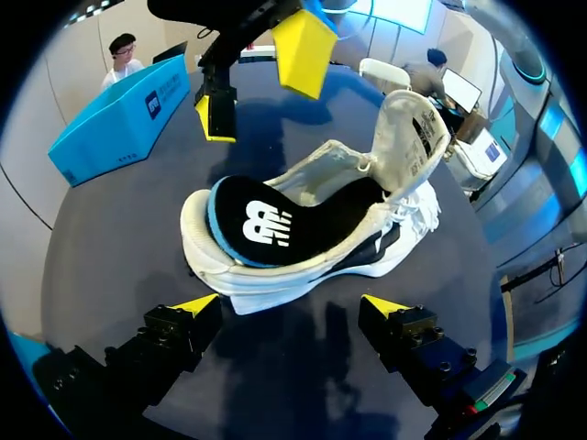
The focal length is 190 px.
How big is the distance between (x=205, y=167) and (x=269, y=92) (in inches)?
12.26

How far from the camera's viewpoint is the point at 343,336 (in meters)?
0.168

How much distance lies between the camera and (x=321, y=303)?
0.607 feet

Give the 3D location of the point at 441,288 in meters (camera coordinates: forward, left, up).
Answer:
(0.193, -0.202, -0.086)

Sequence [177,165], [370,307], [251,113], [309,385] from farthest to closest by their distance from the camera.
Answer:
[251,113] > [177,165] > [309,385] > [370,307]

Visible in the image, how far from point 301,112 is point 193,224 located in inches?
14.72

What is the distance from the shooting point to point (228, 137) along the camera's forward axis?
0.370 ft

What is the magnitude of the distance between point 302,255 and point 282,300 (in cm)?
7.1

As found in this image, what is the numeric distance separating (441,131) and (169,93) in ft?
1.753

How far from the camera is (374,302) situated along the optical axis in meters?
0.085

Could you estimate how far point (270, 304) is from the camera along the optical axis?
16.9 centimetres

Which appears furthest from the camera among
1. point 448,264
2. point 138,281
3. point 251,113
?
point 251,113

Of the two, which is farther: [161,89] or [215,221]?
[161,89]

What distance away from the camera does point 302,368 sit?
15.1 centimetres

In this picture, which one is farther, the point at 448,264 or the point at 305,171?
the point at 448,264

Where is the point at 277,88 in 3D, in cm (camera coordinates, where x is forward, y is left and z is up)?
(44.0, 3.9, 37.6)

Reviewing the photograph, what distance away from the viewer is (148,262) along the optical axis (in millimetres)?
190

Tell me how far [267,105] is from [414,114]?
1.219 feet

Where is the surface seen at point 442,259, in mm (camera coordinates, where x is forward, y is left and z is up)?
(214, -217, -51)

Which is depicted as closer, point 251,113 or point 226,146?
point 226,146

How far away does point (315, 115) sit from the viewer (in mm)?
363

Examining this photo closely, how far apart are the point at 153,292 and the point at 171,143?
11.07 inches

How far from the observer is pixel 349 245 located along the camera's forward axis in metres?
0.112
